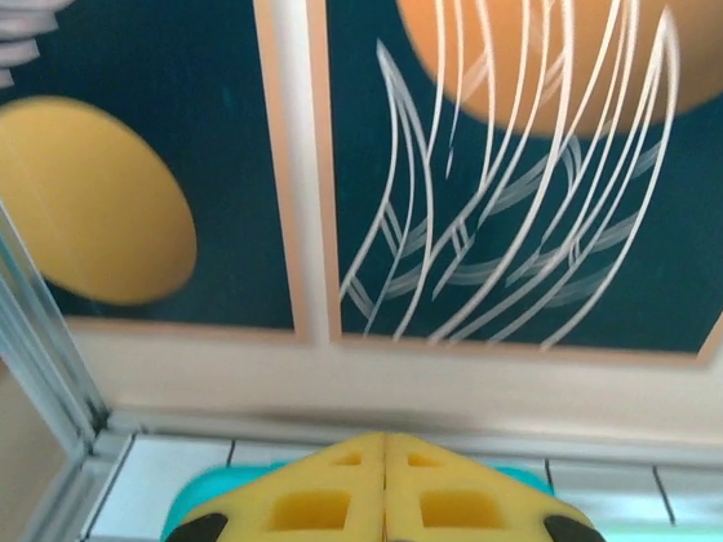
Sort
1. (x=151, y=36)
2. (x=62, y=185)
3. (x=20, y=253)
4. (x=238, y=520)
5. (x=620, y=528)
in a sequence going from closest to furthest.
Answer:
(x=238, y=520) < (x=151, y=36) < (x=620, y=528) < (x=62, y=185) < (x=20, y=253)

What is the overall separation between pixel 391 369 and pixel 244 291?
153 millimetres

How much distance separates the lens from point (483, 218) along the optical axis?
14.36 inches

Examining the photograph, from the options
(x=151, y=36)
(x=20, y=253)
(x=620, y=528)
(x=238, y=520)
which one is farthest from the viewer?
(x=20, y=253)

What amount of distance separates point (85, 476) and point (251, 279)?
26.9 cm

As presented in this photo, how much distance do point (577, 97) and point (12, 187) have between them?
40.4 cm

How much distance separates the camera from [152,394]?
534mm

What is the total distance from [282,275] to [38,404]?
28.2 cm

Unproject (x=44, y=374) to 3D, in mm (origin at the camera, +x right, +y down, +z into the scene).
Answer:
(-295, 97, 481)

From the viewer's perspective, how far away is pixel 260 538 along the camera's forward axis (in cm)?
6.0

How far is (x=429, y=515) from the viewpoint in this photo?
0.072m

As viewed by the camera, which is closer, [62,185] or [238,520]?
[238,520]

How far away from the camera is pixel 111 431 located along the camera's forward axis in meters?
0.534

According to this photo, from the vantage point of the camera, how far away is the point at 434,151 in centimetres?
33.7

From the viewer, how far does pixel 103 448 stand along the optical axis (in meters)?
0.518

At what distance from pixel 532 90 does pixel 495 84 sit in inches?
0.92

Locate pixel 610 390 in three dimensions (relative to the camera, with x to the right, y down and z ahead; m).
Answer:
(0.231, 0.111, 0.463)

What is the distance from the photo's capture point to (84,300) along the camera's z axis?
457 millimetres

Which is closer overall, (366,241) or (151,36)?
(151,36)

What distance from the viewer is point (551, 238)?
1.208 feet

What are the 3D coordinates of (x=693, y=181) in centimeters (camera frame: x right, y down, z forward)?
(22.1, -6.0, 33.0)

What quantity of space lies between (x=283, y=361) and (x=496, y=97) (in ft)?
0.988

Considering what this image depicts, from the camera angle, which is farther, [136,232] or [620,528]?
[136,232]
